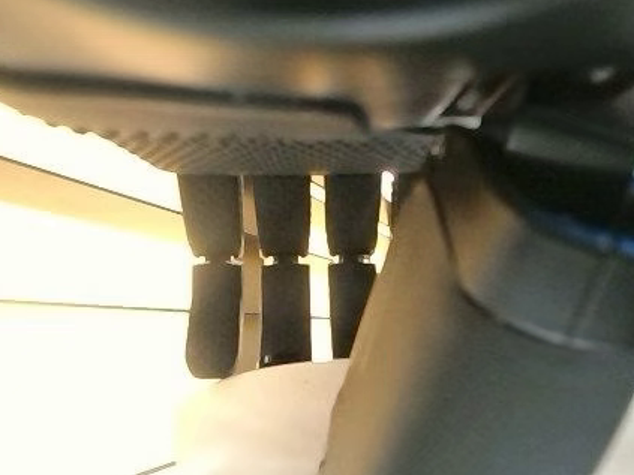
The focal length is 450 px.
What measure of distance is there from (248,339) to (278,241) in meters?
0.031

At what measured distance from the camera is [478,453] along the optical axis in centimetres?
6.1

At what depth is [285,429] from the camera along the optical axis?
0.100 meters

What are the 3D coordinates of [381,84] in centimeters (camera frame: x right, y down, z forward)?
(0.8, -1.8, 5.8)

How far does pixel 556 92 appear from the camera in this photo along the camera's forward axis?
5.6 centimetres

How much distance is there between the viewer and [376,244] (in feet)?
0.432

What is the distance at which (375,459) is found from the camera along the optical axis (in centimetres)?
6.8

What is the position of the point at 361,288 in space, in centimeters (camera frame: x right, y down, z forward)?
(1.3, 1.5, 13.2)

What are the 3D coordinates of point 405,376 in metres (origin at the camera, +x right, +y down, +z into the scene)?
(0.013, 0.020, 0.064)

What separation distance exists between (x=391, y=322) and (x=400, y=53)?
0.117 feet

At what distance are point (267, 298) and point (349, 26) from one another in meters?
0.098

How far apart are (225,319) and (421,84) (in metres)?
0.098

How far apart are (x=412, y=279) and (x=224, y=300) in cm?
8.5

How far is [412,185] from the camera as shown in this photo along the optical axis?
2.62 inches

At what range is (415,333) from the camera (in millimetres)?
63

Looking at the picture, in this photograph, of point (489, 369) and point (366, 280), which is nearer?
point (489, 369)

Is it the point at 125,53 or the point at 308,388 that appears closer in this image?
the point at 125,53

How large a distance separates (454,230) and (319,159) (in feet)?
0.122

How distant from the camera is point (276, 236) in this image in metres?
0.138

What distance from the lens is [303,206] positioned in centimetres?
13.3

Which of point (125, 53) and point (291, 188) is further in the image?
point (291, 188)
